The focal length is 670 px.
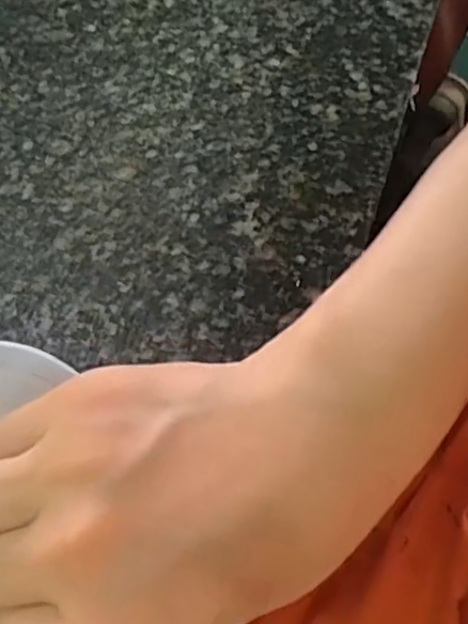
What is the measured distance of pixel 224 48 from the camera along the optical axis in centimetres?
32.0

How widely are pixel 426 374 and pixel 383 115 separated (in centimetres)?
16.2

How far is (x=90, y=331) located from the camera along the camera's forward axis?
10.80 inches

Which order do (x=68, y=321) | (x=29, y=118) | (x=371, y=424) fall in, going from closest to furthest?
(x=371, y=424), (x=68, y=321), (x=29, y=118)

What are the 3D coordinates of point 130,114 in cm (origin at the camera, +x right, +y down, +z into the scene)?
(-4.8, -9.3, 30.7)

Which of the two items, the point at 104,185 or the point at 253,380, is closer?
the point at 253,380

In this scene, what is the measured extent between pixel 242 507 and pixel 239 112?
0.653ft

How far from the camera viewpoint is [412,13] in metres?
0.330

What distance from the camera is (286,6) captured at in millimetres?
330

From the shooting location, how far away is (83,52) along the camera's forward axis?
1.038 feet

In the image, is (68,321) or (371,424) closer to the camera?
(371,424)

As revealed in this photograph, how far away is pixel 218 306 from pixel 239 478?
11.8 centimetres

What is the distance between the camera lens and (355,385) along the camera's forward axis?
18.6 centimetres

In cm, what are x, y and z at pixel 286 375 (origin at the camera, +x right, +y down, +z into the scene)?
(1.5, 1.7, 18.7)

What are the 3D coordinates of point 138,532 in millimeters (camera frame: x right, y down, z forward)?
(-23, 53, 162)

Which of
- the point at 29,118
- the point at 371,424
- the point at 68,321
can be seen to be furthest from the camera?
the point at 29,118

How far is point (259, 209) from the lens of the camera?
0.967ft

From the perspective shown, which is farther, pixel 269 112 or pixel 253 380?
pixel 269 112

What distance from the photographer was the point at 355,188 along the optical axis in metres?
0.300

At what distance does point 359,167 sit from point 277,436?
165 millimetres

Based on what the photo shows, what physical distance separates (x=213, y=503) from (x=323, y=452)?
0.032 metres

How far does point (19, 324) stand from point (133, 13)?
168 mm

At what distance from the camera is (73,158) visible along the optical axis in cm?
29.9
